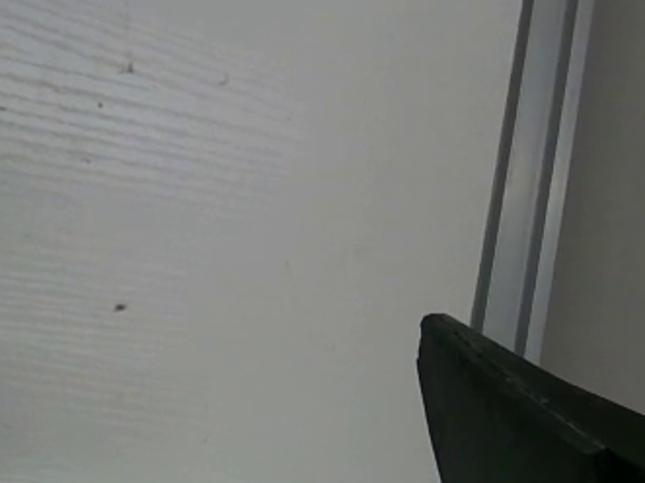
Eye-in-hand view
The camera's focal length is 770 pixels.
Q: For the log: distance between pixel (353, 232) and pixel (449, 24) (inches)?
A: 4.1 inches
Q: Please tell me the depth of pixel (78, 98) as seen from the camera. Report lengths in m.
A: 0.263 metres
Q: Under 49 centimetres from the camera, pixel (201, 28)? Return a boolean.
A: true
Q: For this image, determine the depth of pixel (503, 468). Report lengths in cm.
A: 10.8 centimetres
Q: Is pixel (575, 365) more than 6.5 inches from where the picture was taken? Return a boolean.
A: true
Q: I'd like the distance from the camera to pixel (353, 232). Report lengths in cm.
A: 32.7 centimetres
